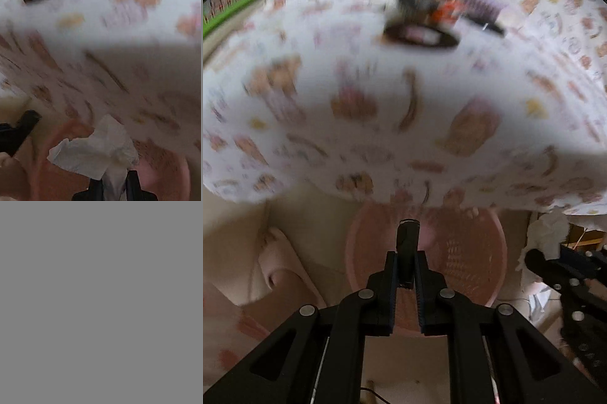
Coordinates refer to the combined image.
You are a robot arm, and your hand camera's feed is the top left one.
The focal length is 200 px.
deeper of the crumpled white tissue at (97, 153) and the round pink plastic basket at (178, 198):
the round pink plastic basket
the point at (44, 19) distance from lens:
12.8 centimetres
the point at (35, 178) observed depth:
28.9 centimetres
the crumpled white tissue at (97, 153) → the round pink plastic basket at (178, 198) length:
19.6 centimetres
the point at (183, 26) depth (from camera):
9.0 centimetres
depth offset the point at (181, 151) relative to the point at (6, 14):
2.5 centimetres
